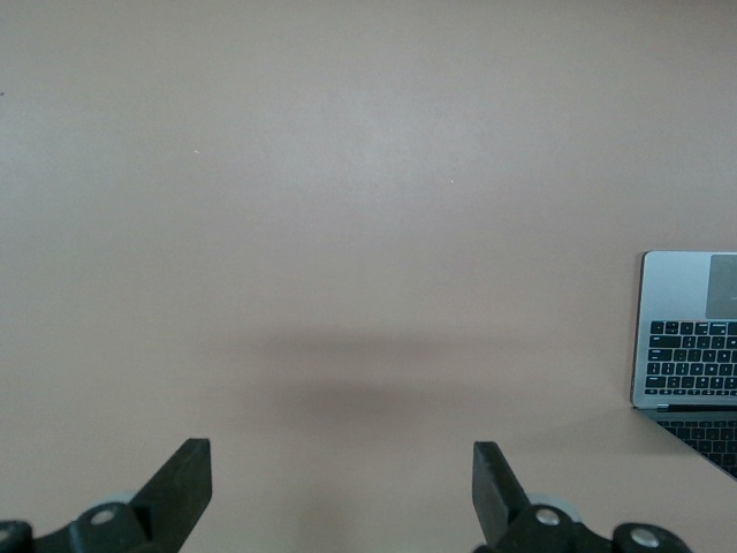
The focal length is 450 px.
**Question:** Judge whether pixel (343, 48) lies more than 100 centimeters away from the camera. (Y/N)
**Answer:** N.

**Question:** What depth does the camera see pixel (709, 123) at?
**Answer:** 55.1 centimeters.

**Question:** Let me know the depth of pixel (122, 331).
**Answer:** 60.0 centimeters.

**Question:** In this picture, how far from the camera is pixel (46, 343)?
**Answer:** 60.5 centimeters.

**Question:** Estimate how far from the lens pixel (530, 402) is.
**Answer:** 60.1 centimeters.

